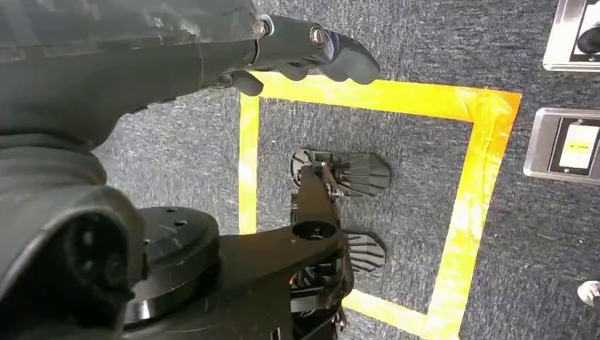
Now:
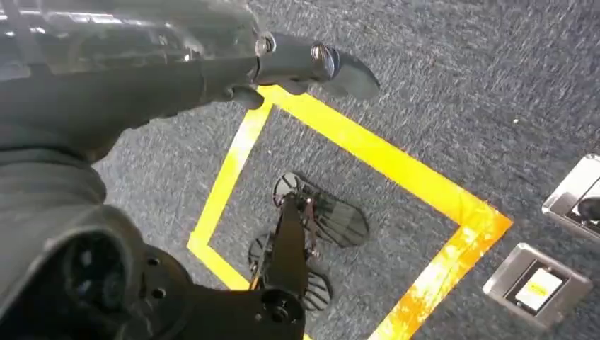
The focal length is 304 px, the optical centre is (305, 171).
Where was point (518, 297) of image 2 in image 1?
[562, 163]
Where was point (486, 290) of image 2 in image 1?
[528, 172]
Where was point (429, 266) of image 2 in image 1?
[462, 176]
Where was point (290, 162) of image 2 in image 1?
[295, 141]
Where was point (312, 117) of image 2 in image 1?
[297, 92]
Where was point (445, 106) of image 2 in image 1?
[408, 20]
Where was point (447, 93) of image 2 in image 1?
[404, 7]
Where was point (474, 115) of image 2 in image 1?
[438, 13]
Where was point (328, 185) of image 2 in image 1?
[337, 146]
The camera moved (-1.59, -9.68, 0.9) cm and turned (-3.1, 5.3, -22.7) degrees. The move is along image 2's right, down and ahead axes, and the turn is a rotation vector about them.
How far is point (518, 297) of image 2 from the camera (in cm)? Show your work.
Match in image 1: (562, 163)
Lens distortion: small
Corrected for the turn = (562, 163) rotated by (3.1, -5.3, 22.7) degrees = (504, 235)
Shift in y = 235 - 297 = -62 px
Pixels from centre = 235 - 171 = 64 px
Depth = (focal length · move down - pixels from centre · move ahead) / shift = (304 · (-9.68) - 64 · 0.9) / (-62) = (-2942.72 - 57.6) / (-62) = -3000.32 / (-62) = 48.4 cm
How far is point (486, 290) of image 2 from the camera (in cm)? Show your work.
Match in image 1: (528, 172)
Lens distortion: small
Corrected for the turn = (528, 172) rotated by (3.1, -5.3, 22.7) degrees = (474, 232)
Shift in y = 232 - 290 = -58 px
Pixels from centre = 232 - 171 = 61 px
Depth = (focal length · move down - pixels from centre · move ahead) / shift = (304 · (-9.68) - 61 · 0.9) / (-58) = (-2942.72 - 54.9) / (-58) = -2997.62 / (-58) = 51.7 cm
